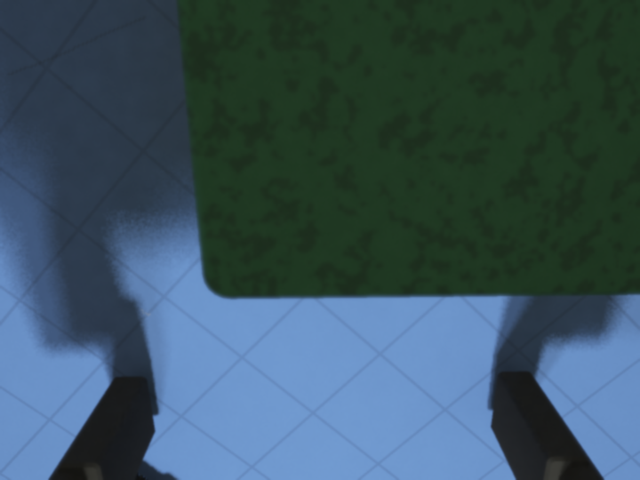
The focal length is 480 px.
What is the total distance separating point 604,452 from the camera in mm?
112

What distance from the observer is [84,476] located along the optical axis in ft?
0.26

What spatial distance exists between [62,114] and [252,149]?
1.89 inches

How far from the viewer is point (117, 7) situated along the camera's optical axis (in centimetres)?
8.1

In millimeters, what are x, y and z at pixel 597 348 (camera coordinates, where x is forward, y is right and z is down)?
(103, 59, 23)

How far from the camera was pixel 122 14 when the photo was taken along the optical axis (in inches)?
3.20

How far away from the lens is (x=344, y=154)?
5.9cm

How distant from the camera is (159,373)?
4.09 inches

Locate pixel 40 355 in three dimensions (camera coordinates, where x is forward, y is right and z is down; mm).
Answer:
(102, -59, 24)

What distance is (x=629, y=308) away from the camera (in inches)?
3.92

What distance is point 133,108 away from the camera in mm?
86

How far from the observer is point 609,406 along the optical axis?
107 mm

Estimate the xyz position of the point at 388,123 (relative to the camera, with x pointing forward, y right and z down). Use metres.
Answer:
(0.058, 0.008, -0.014)

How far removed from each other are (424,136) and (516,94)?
12mm
